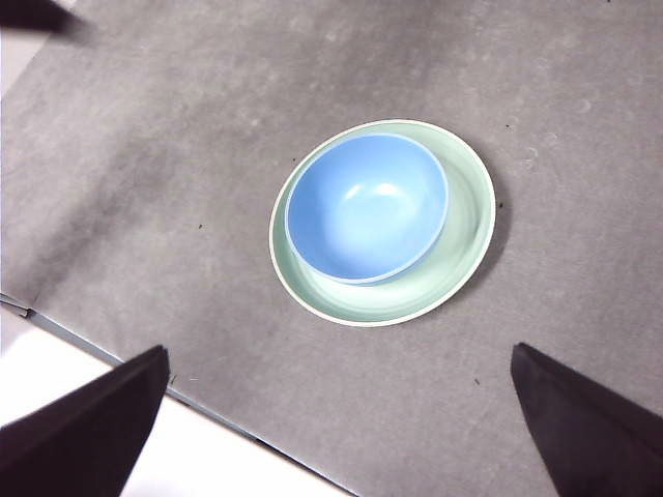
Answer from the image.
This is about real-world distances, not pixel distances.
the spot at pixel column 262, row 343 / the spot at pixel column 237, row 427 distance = 0.072 meters
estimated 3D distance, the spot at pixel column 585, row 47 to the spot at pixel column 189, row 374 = 0.481 meters
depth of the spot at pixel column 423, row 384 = 0.362 meters
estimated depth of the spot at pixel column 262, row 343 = 0.420 meters
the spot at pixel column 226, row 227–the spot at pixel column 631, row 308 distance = 0.368 meters
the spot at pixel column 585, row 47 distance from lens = 0.443 meters
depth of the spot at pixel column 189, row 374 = 0.430 meters
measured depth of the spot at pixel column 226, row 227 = 0.490 meters
